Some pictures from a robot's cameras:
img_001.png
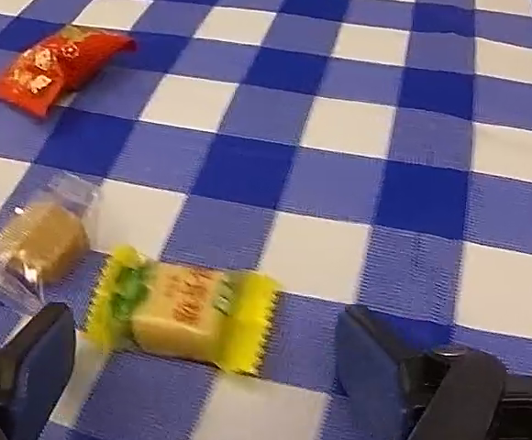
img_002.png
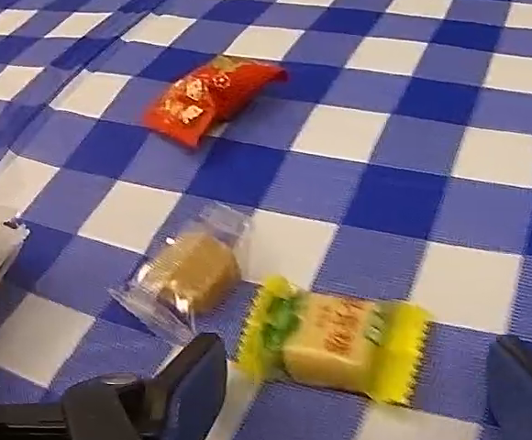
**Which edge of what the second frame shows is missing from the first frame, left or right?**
left

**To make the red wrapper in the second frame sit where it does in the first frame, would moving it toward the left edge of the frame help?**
yes

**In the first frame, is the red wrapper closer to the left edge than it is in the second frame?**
yes

